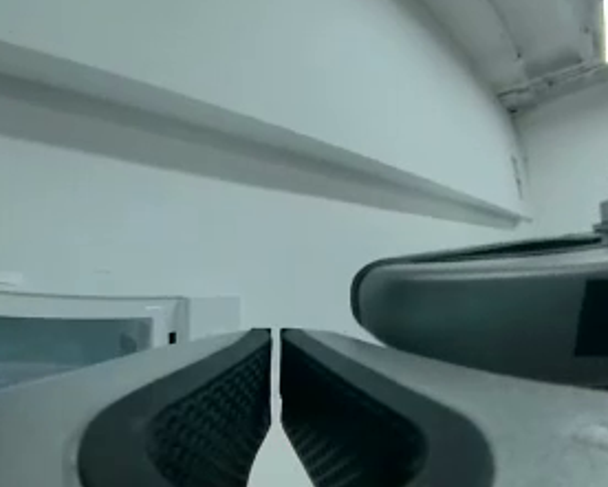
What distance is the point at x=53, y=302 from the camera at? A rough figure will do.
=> Close to 39 cm.
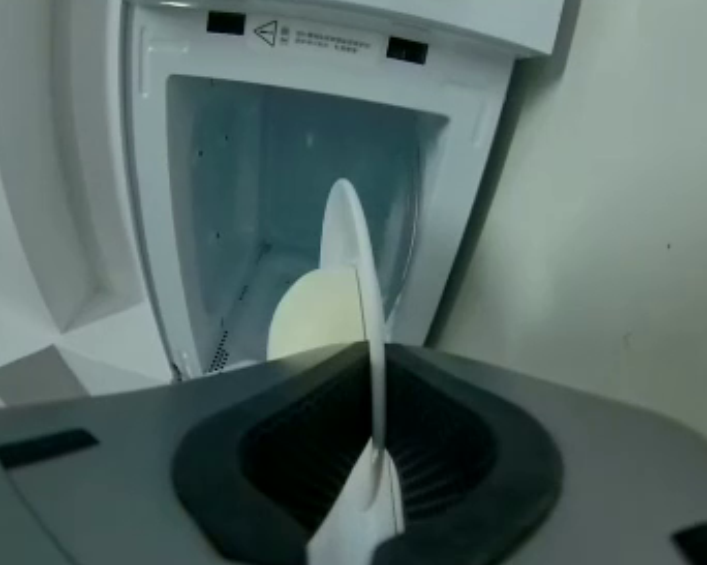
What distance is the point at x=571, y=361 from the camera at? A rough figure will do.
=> Close to 13 cm.
